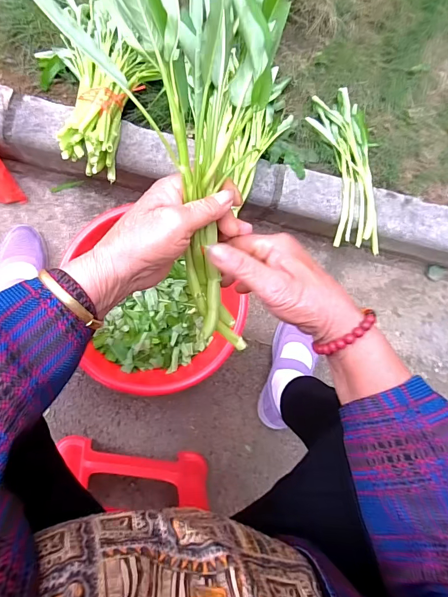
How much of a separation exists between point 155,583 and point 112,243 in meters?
0.21

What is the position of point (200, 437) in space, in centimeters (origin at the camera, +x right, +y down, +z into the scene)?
(-5.6, 28.6, 77.0)

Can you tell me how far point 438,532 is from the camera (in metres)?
0.28

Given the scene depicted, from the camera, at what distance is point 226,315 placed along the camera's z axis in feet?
1.21

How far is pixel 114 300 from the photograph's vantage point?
0.919 feet

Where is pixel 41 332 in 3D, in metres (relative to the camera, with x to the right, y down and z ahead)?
(-0.129, 0.024, 0.242)

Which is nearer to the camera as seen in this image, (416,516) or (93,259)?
(93,259)

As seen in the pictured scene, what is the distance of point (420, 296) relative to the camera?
0.92m

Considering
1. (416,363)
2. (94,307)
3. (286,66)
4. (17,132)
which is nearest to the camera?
(94,307)

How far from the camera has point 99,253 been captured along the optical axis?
0.26m

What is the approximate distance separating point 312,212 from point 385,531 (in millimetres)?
548

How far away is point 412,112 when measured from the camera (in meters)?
0.86

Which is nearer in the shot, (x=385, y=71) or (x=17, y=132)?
(x=17, y=132)

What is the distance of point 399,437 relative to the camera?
294mm

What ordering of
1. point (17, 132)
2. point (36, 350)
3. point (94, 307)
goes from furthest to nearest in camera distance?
point (17, 132), point (94, 307), point (36, 350)

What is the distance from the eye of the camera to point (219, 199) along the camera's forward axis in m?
0.29

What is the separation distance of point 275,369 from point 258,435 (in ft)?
0.51

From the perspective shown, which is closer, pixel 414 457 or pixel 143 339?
pixel 414 457

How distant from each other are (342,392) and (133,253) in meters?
0.21

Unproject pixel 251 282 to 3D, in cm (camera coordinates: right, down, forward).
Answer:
(1.9, -1.3, 28.6)

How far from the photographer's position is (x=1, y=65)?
26.05 inches

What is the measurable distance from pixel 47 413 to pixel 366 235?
713 mm

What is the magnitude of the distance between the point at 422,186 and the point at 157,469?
0.81 meters
